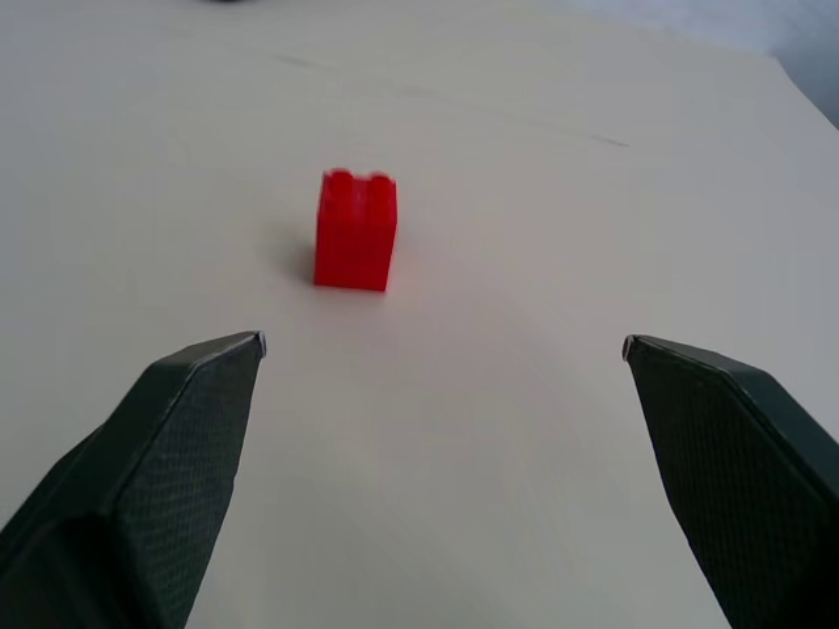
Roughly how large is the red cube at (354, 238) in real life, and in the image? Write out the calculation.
True span ≈ 4.6 cm
Opposite edges: (350, 287), (361, 177)
Apparent span = √((361 - 350)² + (287 - 177)²) = 111 px
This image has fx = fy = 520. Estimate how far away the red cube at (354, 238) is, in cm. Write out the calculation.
Depth = focal length × true span / apparent span = 520 × 4.6 / 111 = 21.5 cm
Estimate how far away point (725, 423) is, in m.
0.068
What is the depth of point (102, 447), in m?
0.059
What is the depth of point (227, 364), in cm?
8.1
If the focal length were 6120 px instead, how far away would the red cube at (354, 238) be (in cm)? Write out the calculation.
Depth = focal length × true span / apparent span = 6120 × 4.6 / 111 = 253.6 cm
